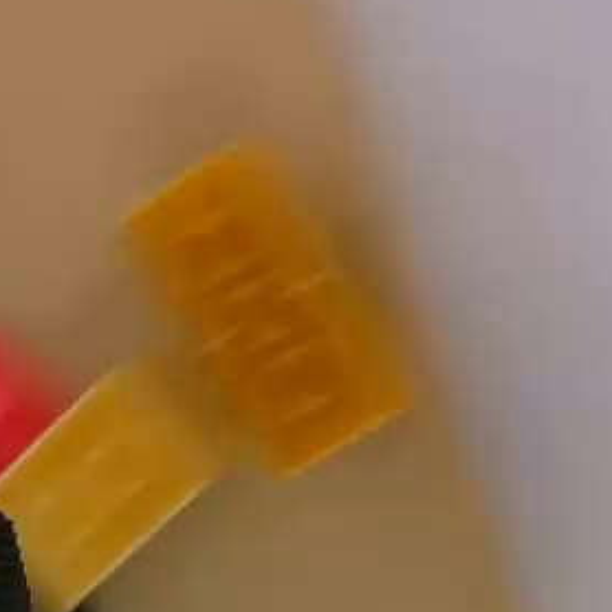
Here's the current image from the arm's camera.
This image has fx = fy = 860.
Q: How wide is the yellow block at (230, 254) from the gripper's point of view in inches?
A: 1.3
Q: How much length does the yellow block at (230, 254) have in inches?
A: 2.5
